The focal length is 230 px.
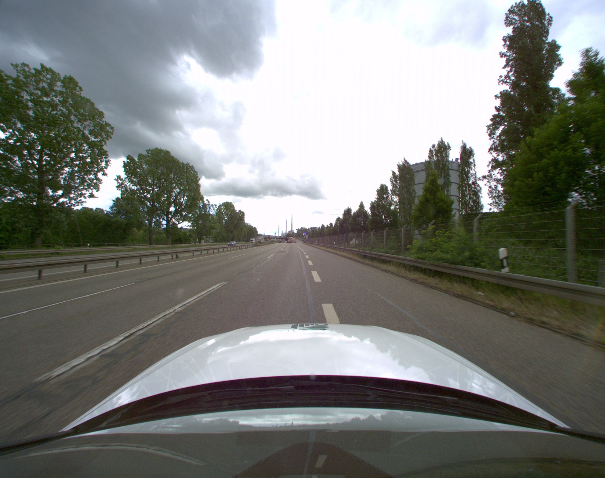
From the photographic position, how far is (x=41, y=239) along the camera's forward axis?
29323 mm

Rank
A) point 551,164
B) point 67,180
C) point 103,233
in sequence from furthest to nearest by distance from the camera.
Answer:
point 103,233
point 67,180
point 551,164

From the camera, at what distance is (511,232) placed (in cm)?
2143

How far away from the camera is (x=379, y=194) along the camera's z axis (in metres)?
22.9

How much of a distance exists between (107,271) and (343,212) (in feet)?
106

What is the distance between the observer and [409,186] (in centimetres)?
3652

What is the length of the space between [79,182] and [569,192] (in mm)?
46788

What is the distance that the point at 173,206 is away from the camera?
62.7 m

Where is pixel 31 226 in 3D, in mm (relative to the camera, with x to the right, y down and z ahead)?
(-34208, -1323, 28114)

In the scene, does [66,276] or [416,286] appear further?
[66,276]

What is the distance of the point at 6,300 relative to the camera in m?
6.05

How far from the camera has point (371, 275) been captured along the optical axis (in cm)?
961

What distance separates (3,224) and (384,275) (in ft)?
134

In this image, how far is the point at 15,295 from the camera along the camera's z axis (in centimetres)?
666

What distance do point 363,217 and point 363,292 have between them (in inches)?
980

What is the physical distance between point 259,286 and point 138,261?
611 inches

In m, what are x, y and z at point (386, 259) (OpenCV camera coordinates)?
(4.44, 1.23, 12.61)

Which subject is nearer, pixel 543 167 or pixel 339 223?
pixel 543 167

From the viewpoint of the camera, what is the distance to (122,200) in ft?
144

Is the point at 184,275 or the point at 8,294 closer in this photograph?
the point at 8,294

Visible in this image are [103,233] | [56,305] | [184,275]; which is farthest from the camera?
[103,233]

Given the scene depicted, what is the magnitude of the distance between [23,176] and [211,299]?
37.5 metres

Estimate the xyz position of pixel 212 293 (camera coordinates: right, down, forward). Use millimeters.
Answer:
(-2705, 1591, 6469)
